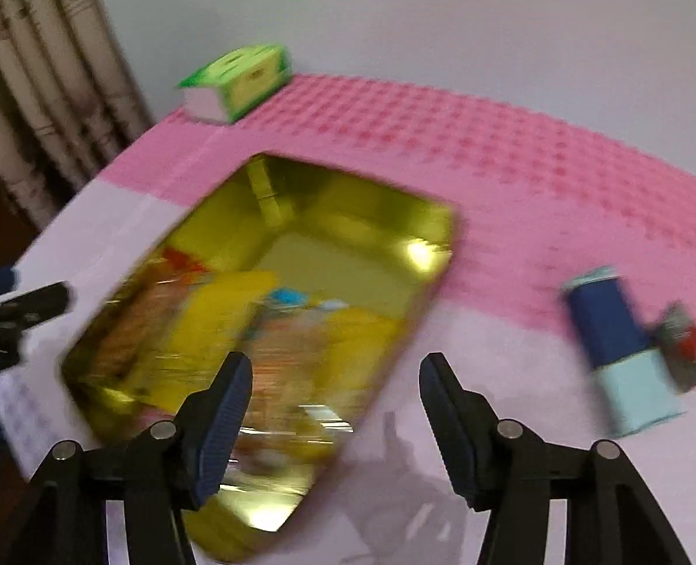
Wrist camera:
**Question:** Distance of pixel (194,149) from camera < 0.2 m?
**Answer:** nope

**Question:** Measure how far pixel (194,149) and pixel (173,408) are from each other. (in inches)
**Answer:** Going straight from pixel (194,149) to pixel (173,408) covers 13.0 in.

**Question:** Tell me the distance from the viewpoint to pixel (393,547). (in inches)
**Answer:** The distance from the camera to pixel (393,547) is 5.9 in.

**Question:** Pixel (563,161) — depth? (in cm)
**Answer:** In this image, the depth of pixel (563,161) is roughly 30.4 cm.

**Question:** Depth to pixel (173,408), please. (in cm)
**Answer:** The distance from the camera to pixel (173,408) is 17.0 cm.

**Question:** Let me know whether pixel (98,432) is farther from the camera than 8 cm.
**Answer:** yep

